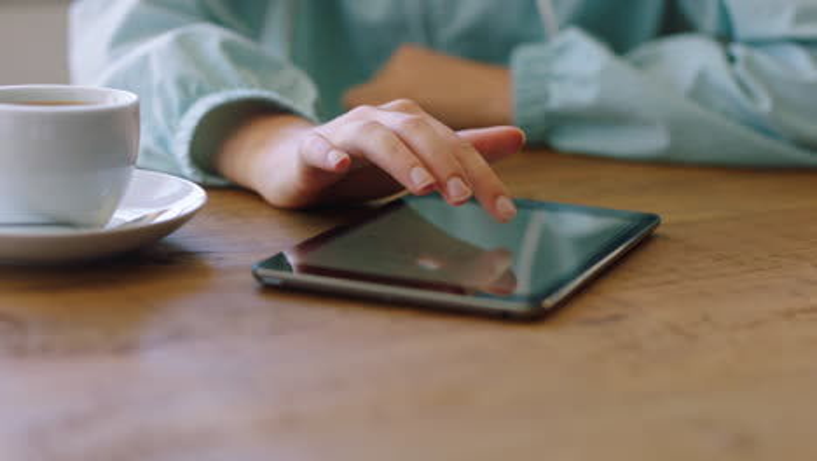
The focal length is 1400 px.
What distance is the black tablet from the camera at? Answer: The estimated depth of the black tablet from the camera is 79.4cm.
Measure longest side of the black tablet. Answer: In real life, the black tablet is about 22.5cm long.
